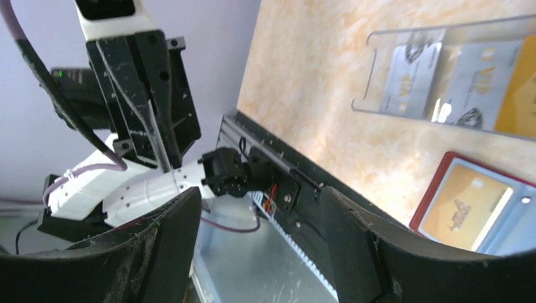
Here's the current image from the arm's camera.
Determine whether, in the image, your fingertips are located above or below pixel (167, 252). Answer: above
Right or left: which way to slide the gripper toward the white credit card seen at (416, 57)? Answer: right
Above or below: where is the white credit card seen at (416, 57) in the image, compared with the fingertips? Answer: above
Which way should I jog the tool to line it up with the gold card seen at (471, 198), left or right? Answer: right
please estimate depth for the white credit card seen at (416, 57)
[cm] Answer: roughly 32.6 centimeters
